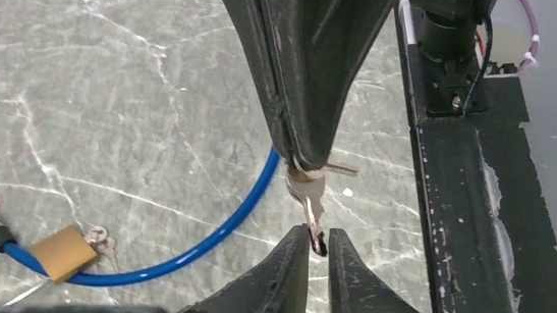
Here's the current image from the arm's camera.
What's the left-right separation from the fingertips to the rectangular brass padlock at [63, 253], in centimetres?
From here, 27.5 centimetres to the left.
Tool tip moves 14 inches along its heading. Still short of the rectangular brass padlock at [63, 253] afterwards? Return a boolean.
false
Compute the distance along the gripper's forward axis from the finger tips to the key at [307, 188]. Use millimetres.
About 13 millimetres.
